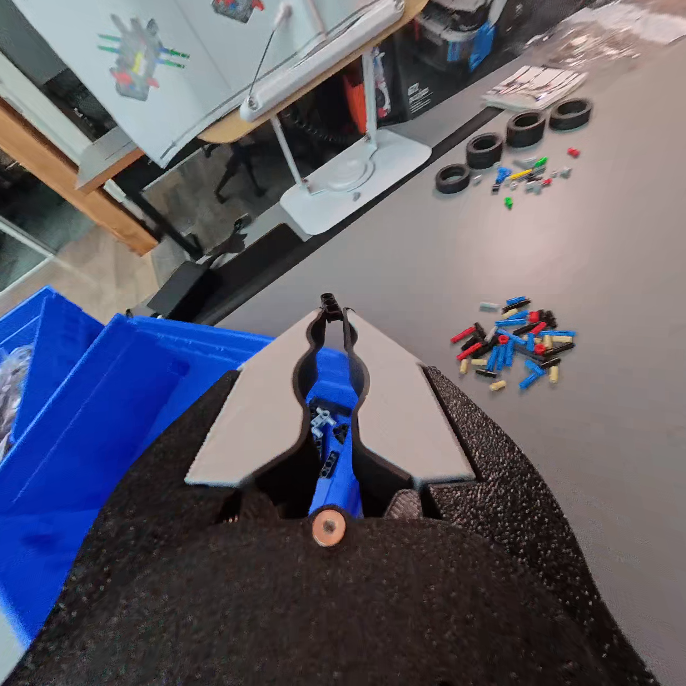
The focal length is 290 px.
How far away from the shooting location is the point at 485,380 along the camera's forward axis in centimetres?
24.4

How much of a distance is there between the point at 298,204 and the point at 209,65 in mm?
205

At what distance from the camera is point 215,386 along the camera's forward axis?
0.290 ft

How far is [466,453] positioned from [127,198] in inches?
157.94

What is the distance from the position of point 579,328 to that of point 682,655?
19.4cm

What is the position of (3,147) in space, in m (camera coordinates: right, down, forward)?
(-1.839, -1.058, 1.560)

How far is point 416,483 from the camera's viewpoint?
2.50 inches

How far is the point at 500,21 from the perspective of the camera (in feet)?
1.42

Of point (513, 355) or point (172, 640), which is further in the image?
point (513, 355)

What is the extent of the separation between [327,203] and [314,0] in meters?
0.21

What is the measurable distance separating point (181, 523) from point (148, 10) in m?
0.43

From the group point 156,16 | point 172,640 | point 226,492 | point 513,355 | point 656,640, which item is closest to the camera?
point 172,640

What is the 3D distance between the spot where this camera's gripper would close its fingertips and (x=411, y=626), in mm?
125

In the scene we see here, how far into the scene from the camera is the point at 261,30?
11.52 inches

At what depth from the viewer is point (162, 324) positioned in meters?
0.27

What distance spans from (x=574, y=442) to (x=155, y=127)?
495 millimetres

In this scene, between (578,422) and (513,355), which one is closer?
(578,422)

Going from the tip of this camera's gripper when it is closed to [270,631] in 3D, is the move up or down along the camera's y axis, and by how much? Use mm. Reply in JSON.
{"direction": "down", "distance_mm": 55}

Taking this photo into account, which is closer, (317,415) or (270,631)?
(270,631)

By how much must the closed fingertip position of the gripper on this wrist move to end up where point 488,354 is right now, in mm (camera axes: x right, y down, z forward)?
(128, 24, 102)

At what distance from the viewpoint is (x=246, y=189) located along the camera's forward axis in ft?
7.19

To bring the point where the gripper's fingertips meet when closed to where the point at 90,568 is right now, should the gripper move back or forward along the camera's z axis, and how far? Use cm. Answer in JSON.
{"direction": "back", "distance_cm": 10.3}

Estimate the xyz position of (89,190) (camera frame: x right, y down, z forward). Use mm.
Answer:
(-1072, -647, 1219)

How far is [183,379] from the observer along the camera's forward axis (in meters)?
0.37

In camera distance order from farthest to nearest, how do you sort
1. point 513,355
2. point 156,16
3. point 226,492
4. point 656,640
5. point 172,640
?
point 156,16 > point 513,355 > point 656,640 > point 226,492 > point 172,640

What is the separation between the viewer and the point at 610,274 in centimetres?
25.0

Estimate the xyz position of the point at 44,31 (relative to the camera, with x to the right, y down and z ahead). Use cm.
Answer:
(-28.6, -29.9, 27.6)
